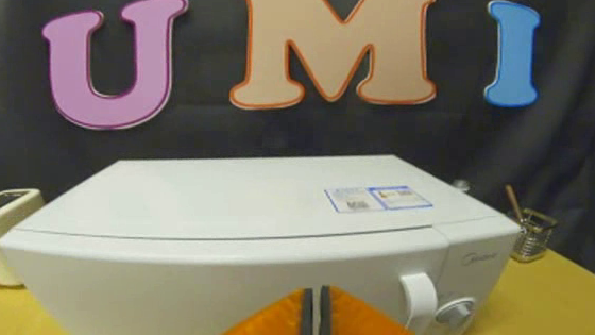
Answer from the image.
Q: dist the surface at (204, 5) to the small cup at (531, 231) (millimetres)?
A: Approximately 738 mm.
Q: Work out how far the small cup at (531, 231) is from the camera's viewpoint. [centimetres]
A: Estimated at 52.0 cm.
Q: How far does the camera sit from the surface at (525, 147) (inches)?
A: Approximately 24.0 in.
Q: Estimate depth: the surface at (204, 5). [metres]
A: Roughly 0.481 m from the viewpoint.
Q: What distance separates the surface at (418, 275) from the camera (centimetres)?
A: Somewhere near 21.5 cm.
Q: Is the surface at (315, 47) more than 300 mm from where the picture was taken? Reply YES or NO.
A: YES.
